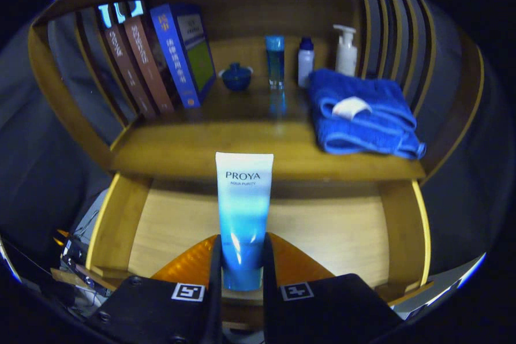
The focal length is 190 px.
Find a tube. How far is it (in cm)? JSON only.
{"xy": [243, 206], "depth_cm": 13.1}
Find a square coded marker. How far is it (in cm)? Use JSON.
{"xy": [187, 292], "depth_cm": 5.7}
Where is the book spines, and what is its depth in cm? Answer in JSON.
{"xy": [171, 56], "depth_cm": 26.2}
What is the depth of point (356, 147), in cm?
22.3
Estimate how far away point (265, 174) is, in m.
0.135
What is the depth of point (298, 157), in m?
0.239
